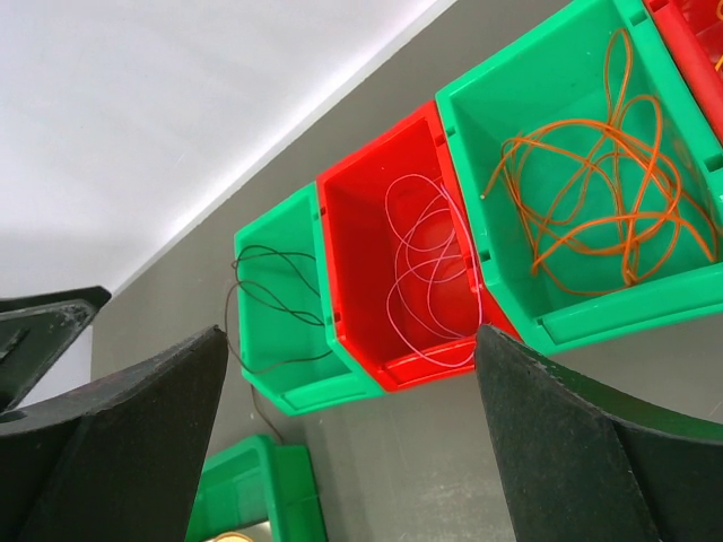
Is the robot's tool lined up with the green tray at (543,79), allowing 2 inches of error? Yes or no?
No.
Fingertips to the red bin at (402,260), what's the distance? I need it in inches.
10.0 inches.
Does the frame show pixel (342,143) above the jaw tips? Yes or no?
Yes.
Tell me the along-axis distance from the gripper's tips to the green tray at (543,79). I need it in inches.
8.1 inches.
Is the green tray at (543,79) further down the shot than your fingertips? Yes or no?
No.
